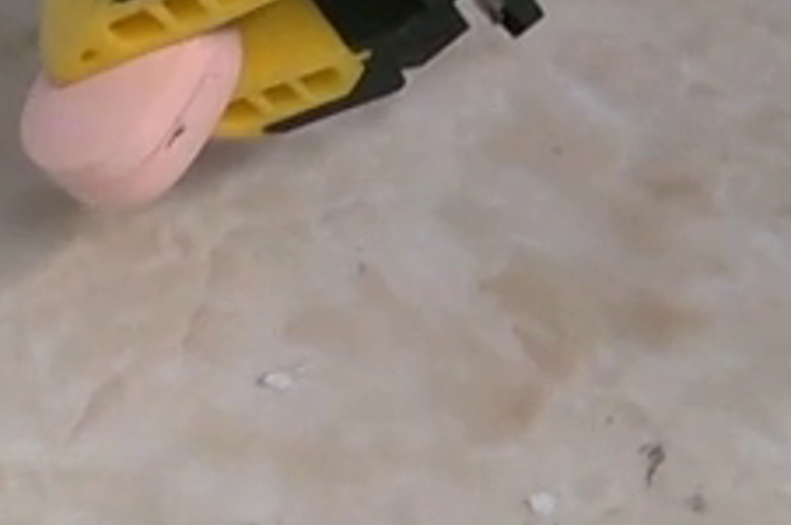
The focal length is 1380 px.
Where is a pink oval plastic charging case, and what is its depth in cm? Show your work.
Pixel: (120, 134)
Endpoints: (29, 155), (226, 107)
Apparent span = √((226 − 29)² + (155 − 107)²) = 203 px
Physical span ≈ 4.7 cm
Depth = focal length × physical span ÷ apparent span = 1380 × 4.7 ÷ 203 = 32.0 cm
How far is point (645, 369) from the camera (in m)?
0.389
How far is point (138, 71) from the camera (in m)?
0.313
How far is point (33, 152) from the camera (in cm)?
32.0
